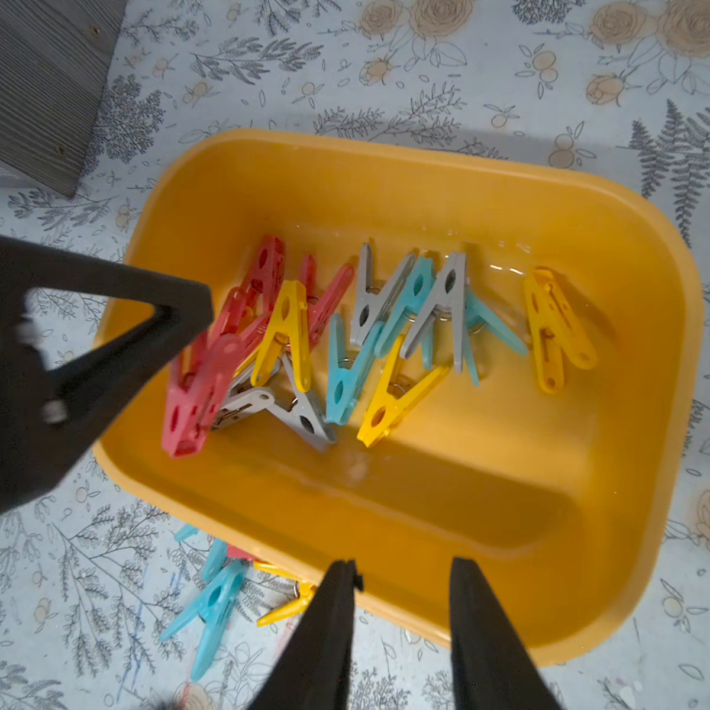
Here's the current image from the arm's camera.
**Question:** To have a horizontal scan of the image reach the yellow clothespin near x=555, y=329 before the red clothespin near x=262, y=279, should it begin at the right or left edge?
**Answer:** right

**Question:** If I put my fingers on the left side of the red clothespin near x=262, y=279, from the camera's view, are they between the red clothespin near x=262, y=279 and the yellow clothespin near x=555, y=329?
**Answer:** no

